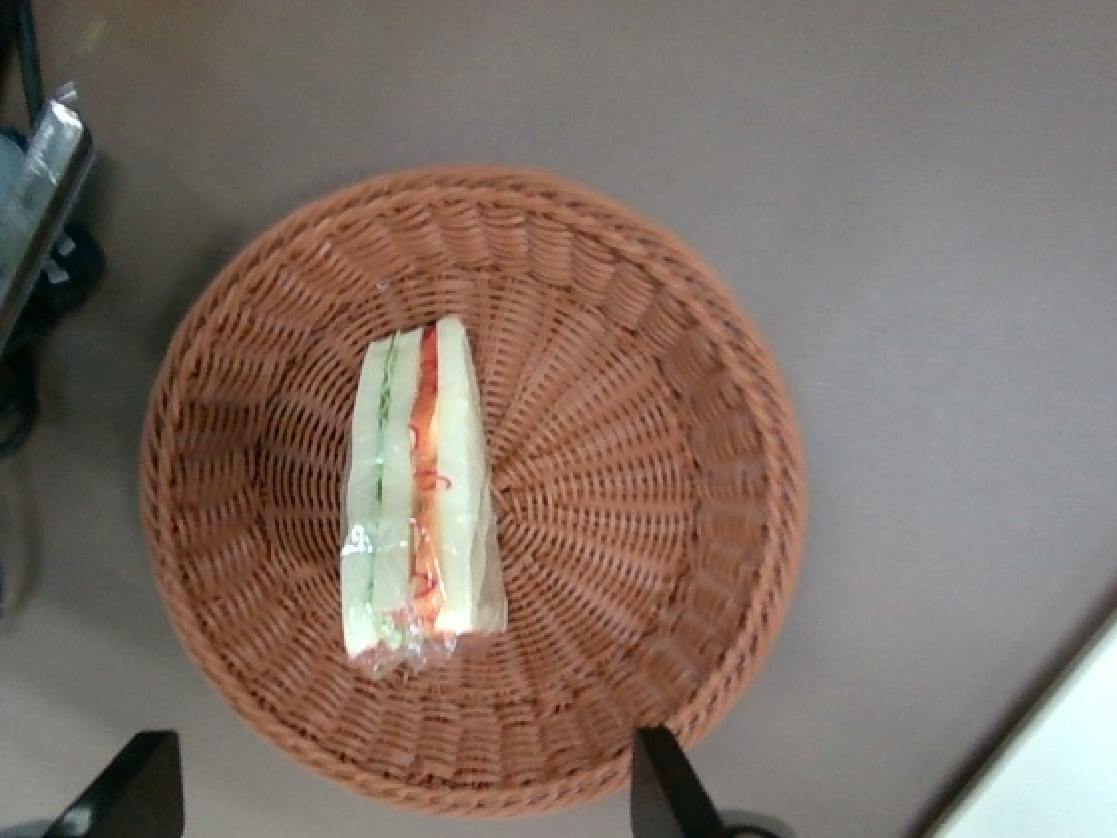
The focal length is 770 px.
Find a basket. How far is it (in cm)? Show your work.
Pixel: (662, 500)
Endpoints: (198, 663), (743, 319)
Span in pixels = √((743 - 198)² + (663 - 319)²) = 644 px
Real span ≈ 29.3 cm
Distance = focal length · real span / span in pixels = 770 · 29.3 / 644 = 35.0 cm
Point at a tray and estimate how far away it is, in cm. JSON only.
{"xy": [1060, 837], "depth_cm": 39.5}
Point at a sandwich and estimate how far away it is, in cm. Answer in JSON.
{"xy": [419, 500], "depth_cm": 29.8}
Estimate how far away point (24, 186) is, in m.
0.296
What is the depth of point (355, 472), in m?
0.312
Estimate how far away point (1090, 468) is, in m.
0.360
